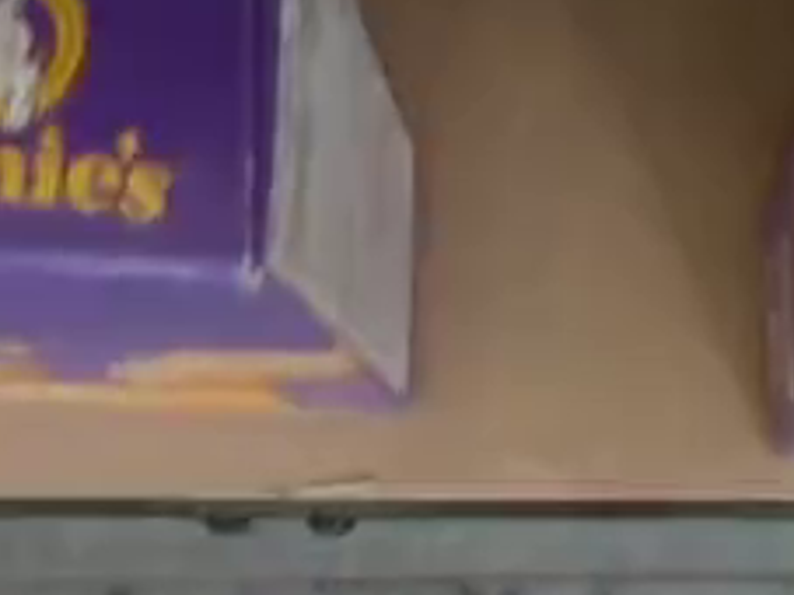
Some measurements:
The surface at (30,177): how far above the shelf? 20.0 centimetres
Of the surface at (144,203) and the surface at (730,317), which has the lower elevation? The surface at (730,317)
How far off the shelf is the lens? 38.6 centimetres
